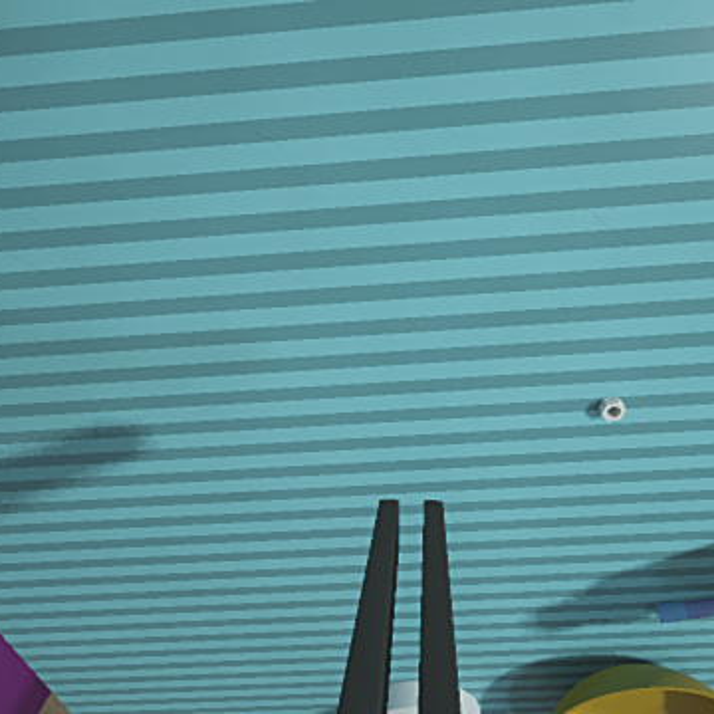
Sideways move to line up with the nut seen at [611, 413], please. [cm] Right: 8.9 cm.
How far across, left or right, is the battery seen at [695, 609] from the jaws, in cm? Right: 16.3 cm.
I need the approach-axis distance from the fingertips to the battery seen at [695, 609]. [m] 0.092 m.
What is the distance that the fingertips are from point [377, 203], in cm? 11.6 cm.
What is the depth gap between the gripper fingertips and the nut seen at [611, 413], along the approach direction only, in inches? 3.9 in.
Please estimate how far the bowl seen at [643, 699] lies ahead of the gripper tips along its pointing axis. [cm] 9.5 cm.
